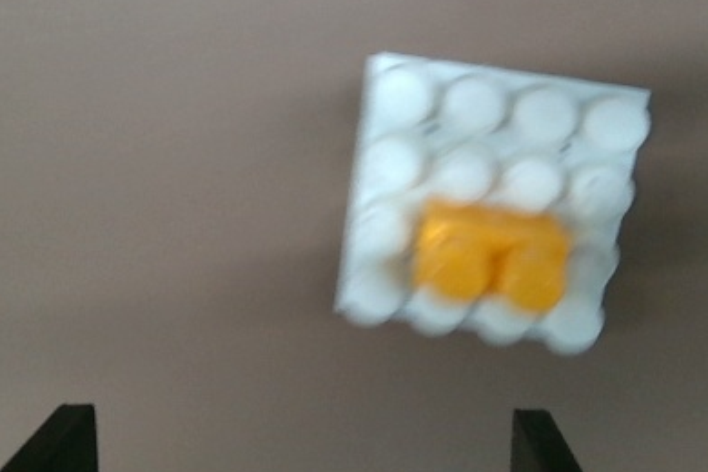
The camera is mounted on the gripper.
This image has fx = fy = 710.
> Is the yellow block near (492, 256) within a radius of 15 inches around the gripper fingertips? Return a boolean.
true
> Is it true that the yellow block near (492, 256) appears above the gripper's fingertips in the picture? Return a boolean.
true
